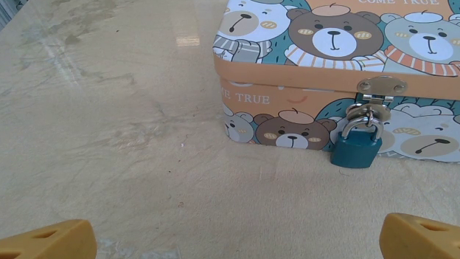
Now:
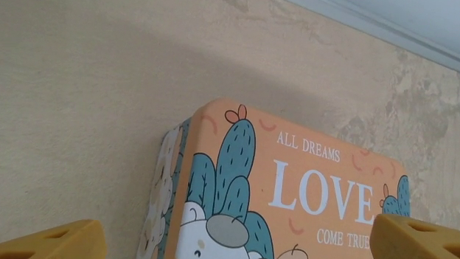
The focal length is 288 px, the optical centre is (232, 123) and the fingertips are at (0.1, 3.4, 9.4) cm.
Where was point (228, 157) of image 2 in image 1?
out of view
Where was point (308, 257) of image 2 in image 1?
[350, 8]
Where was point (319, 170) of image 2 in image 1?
out of view
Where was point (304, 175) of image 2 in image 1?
out of view
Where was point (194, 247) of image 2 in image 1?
[238, 3]
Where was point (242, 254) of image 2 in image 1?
[279, 6]
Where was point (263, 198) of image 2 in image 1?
out of view
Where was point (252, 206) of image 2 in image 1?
out of view
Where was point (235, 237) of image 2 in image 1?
[271, 0]
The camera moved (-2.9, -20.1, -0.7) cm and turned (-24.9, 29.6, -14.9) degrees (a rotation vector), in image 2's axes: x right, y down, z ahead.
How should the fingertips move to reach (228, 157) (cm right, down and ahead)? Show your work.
Match in image 1: out of view, so can't triangulate
Depth by eye ≈ 14.1 cm
Right of the camera = (x − centre x) × depth / focal length = (228 − 232) × 14.1 / 288 = -0.2 cm
Down from the camera = (y − centre y) × depth / focal length = (157 − 123) × 14.1 / 288 = 1.7 cm
From the fingertips = (right, down, depth) − fingertips = (-0.2, 1.7, 14.1) − (0.1, 3.4, 9.4) = (-0.3, -1.7, 4.7) cm
Between the fingers? no
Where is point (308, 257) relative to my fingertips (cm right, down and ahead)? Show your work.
Match in image 1: (350, 8)
Lens distortion: small
With the camera's turn undone = (350, 8) rotated by (24.9, -29.6, 14.9) degrees = (253, -130)
Shift in y = -130 − 257 = -387 px
Pixels from centre = -130 − 123 = -253 px
Depth = (focal length × move down − pixels from centre × move ahead) / shift = (288 × (-20.1) − (-253) × (-0.7)) / (-387) = (-5788.8 − 177.1) / (-387) = -5965.9 / (-387) = 15.4 cm
Right of the camera = (x − centre x) × depth / focal length = (308 − 232) × 15.4 / 288 = 4.1 cm
Down from the camera = (y − centre y) × depth / focal length = (257 − 123) × 15.4 / 288 = 7.2 cm
From the fingertips = (right, down, depth) − fingertips = (4.1, 7.2, 15.4) − (0.1, 3.4, 9.4) = (4.0, 3.8, 6.0) cm
Between the fingers? no
